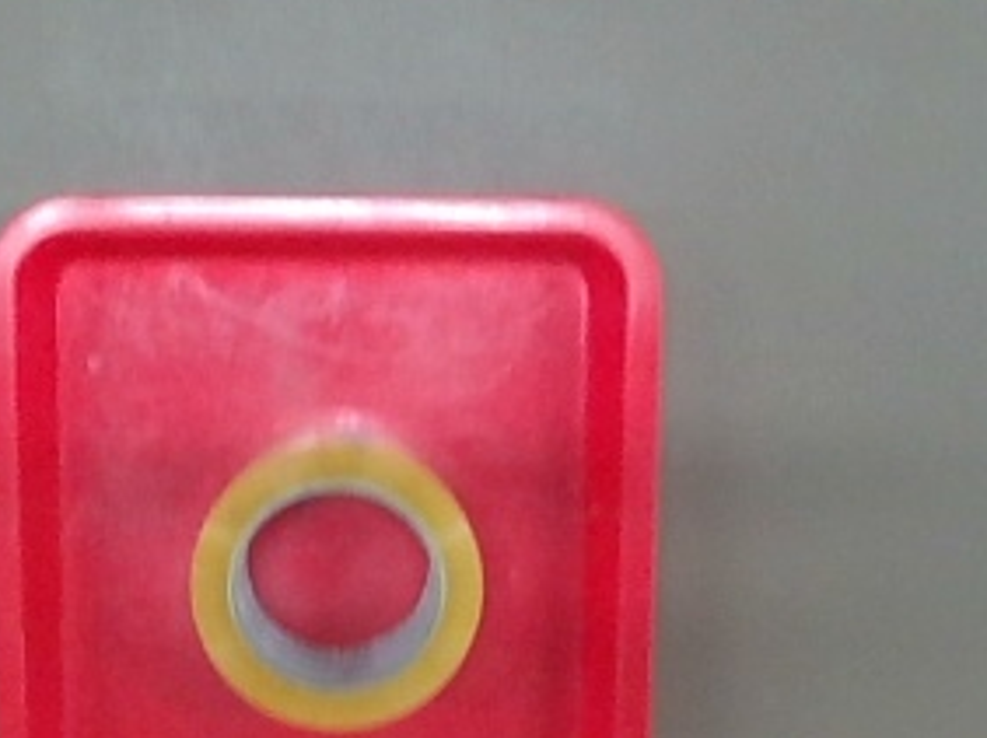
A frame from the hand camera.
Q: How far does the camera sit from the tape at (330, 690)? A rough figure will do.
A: 20 in.
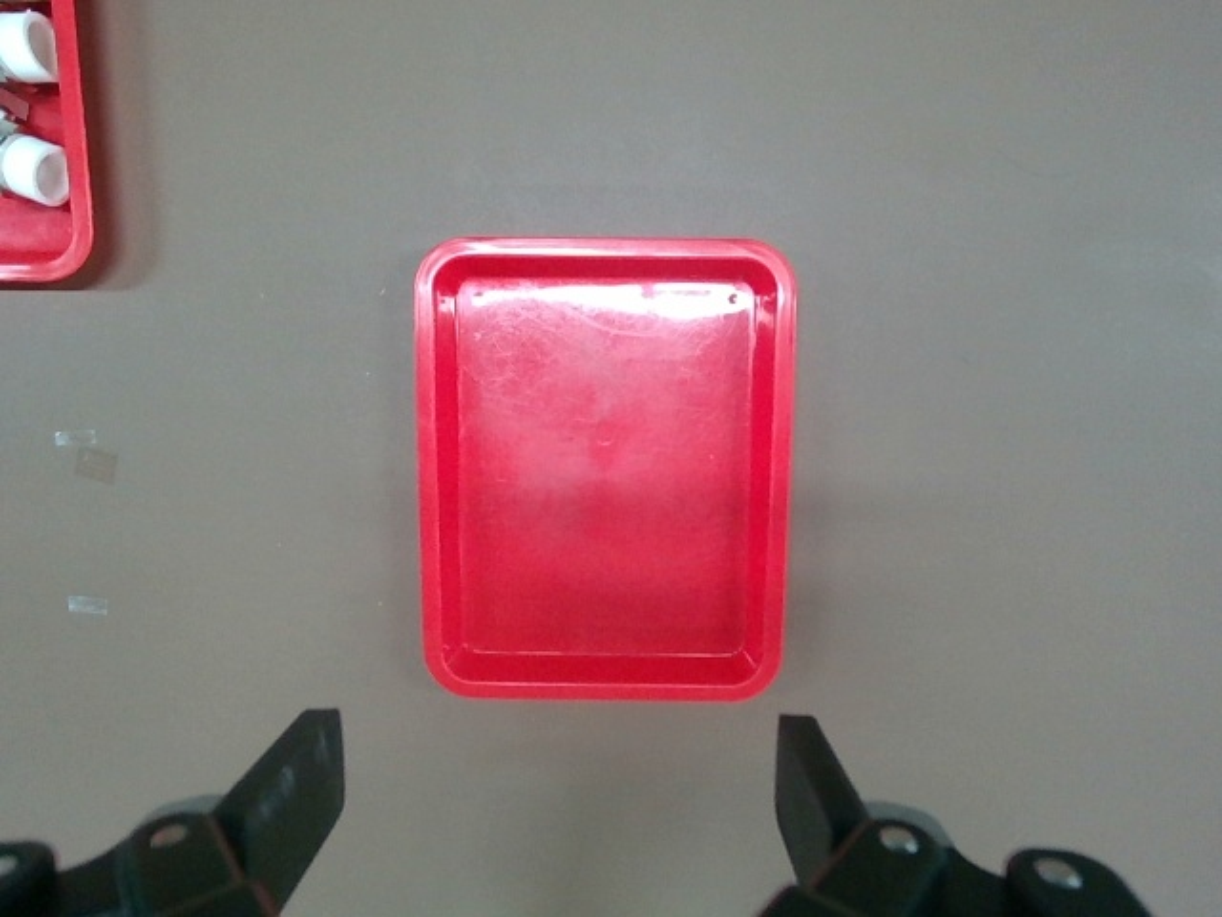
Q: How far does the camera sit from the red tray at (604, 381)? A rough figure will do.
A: 21 in.
